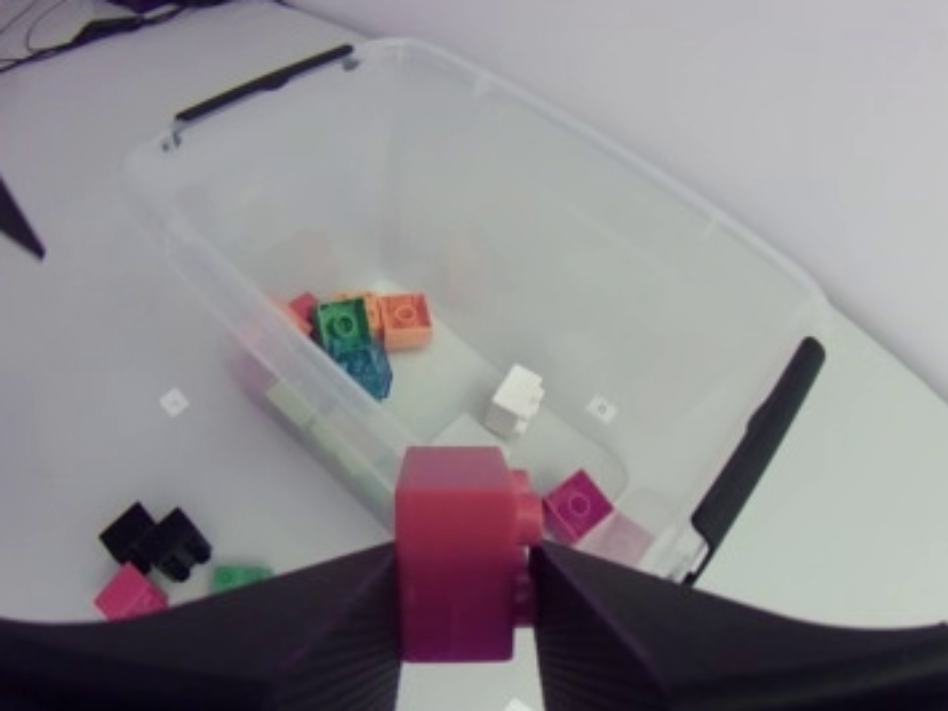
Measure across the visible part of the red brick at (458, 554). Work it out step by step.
Physical size ≈ 2.2 cm
Opposite edges: (393, 554), (527, 554)
Size in pixels = 527 - 393 = 134 px
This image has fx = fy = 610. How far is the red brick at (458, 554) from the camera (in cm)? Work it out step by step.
Distance = focal length · physical size / size in pixels = 610 · 2.2 / 134 = 10.0 cm
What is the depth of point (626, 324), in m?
0.31
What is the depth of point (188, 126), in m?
0.24
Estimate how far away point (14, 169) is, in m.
0.47
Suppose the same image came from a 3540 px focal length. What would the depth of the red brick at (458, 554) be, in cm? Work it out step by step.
Distance = focal length · physical size / size in pixels = 3540 · 2.2 / 134 = 58.1 cm
